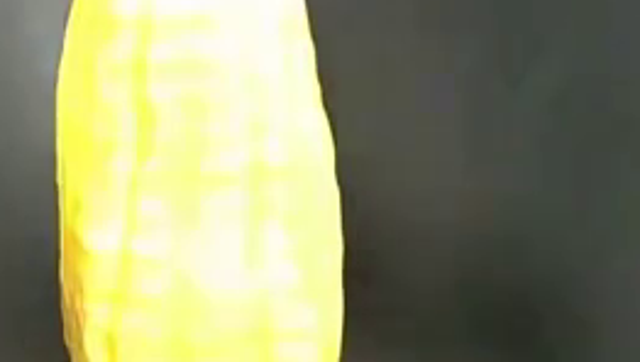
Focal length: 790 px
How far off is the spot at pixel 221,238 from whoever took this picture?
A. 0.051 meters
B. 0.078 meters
B
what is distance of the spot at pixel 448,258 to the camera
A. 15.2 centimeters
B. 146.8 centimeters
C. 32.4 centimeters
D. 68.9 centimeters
A
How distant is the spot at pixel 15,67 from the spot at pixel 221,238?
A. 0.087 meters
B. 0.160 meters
A
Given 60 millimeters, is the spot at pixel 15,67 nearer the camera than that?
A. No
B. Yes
A
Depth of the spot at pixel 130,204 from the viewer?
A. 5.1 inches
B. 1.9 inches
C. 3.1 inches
C
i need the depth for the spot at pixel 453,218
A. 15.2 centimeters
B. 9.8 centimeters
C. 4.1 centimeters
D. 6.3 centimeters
A
